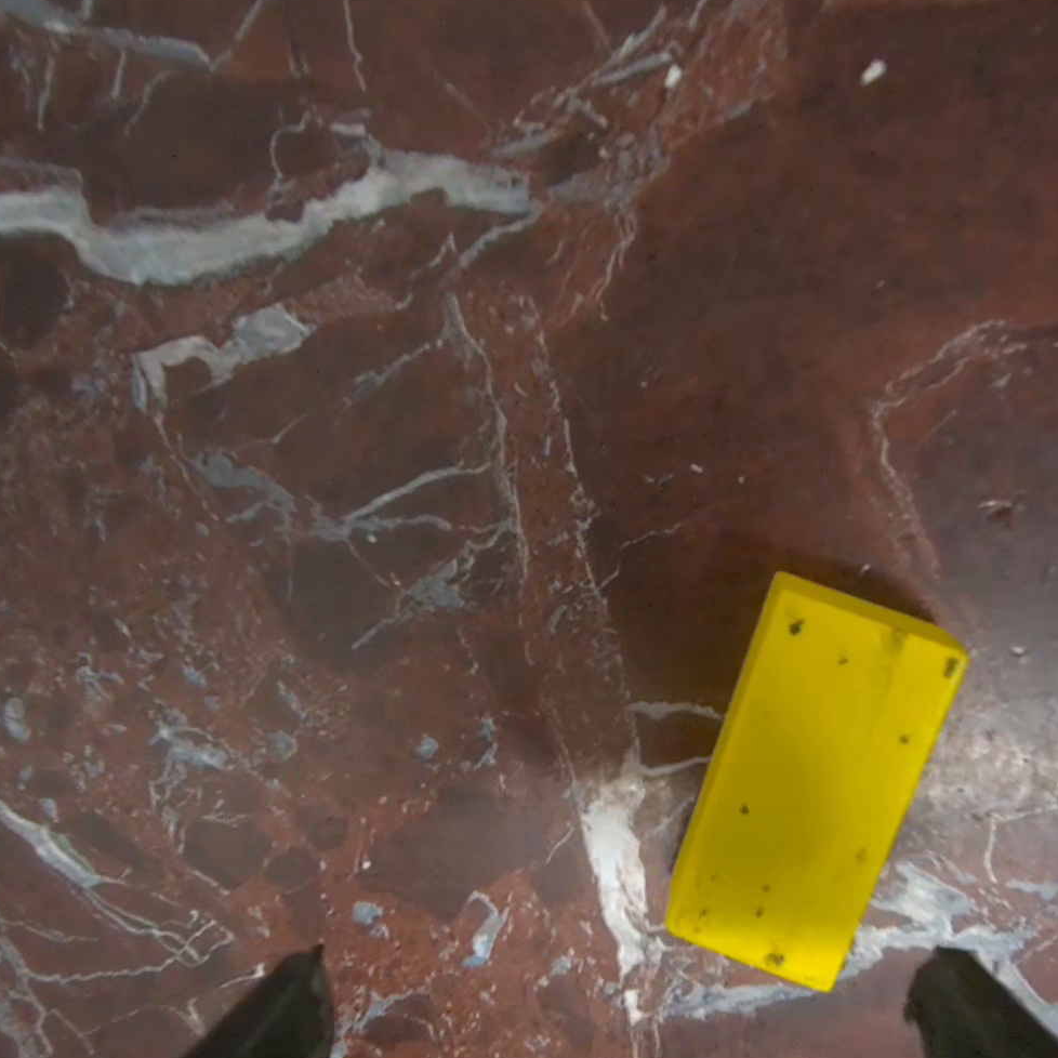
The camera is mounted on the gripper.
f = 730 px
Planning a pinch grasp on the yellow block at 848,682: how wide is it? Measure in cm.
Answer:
3.1 centimeters
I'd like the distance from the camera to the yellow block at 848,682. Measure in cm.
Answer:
It's about 11.3 centimeters away.
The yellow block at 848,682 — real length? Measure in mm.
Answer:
I'd put the yellow block at 848,682 at 61 millimeters.
